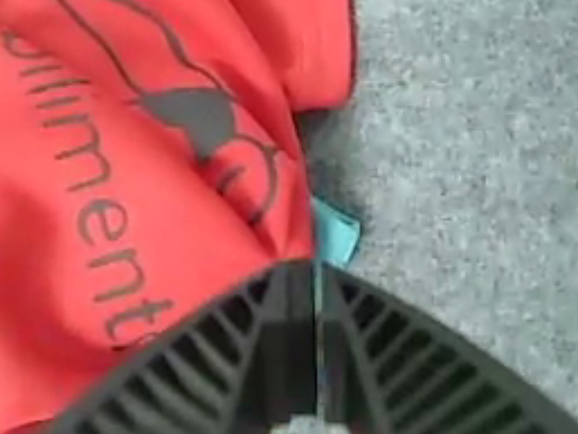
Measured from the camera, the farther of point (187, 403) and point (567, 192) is point (567, 192).
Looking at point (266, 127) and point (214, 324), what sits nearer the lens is point (214, 324).
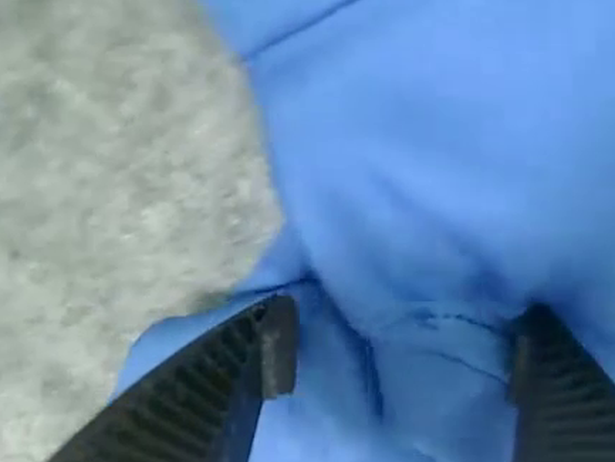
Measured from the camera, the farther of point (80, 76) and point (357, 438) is point (357, 438).
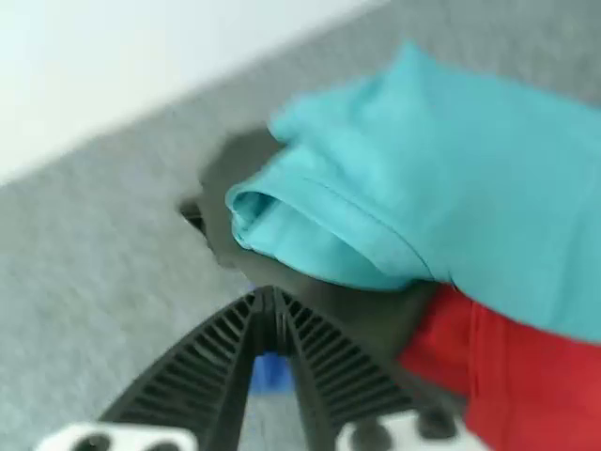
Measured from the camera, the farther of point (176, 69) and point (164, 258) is point (176, 69).
